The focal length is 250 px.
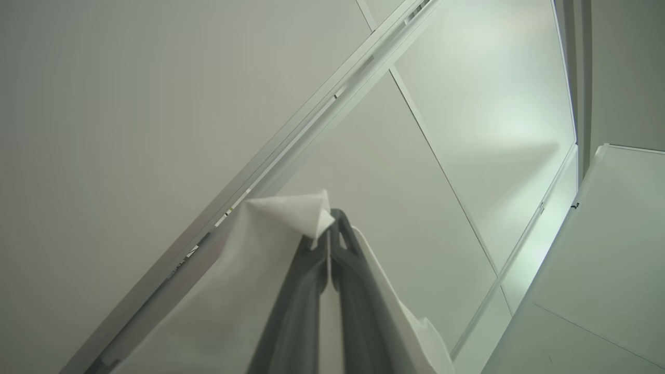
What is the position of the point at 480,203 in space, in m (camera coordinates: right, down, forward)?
(0.475, 0.018, 0.812)

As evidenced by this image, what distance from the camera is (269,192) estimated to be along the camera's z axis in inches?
17.47

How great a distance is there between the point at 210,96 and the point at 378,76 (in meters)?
0.304

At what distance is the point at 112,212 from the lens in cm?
32.9

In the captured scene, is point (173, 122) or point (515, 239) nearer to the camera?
point (173, 122)

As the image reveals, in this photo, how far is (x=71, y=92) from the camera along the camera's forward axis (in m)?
0.272

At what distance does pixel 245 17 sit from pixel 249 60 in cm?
5.3

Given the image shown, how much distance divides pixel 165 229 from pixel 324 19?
409mm

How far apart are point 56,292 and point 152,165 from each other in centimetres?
20.8

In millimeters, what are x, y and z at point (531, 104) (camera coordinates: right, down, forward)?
(656, -308, 821)

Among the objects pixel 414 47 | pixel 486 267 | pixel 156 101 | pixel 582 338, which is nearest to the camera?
pixel 156 101

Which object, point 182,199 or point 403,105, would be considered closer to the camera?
point 182,199

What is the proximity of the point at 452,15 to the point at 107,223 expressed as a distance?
28.71 inches

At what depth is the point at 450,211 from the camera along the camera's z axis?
2.422 feet

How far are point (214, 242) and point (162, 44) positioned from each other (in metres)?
0.291

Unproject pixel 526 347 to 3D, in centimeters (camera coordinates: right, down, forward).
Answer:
(51.5, 39.8, 65.3)

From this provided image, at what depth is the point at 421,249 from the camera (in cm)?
71.5

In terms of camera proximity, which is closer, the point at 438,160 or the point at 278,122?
the point at 278,122

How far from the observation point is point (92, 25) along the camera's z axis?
0.264m

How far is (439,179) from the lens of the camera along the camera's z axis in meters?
0.674

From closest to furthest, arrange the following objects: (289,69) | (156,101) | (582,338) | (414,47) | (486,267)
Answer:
(156,101), (289,69), (414,47), (582,338), (486,267)

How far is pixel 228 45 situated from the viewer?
0.344 metres

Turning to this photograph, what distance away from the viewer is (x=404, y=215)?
640 mm
